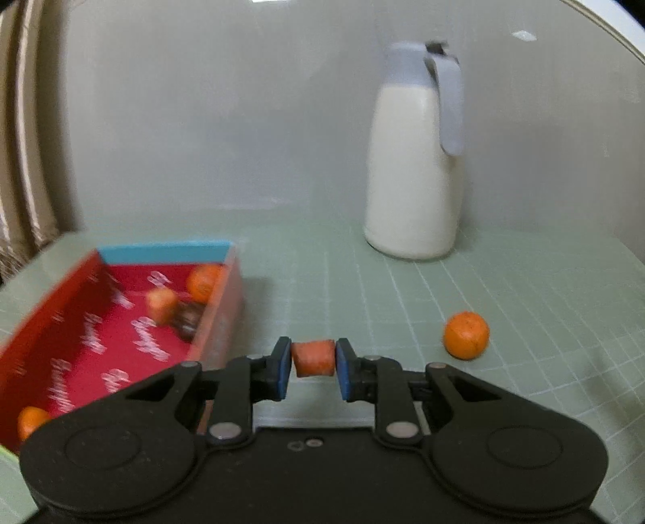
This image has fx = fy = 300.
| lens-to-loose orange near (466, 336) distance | 8.0 inches. |
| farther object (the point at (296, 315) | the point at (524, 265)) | The point at (524, 265). |
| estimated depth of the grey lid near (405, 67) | 10.4 inches. |
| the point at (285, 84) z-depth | 15.4 inches. |
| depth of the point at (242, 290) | 12.1 inches. |
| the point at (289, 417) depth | 7.0 inches. |
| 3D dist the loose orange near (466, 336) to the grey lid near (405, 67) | 11.1 inches. |
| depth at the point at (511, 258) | 14.4 inches. |
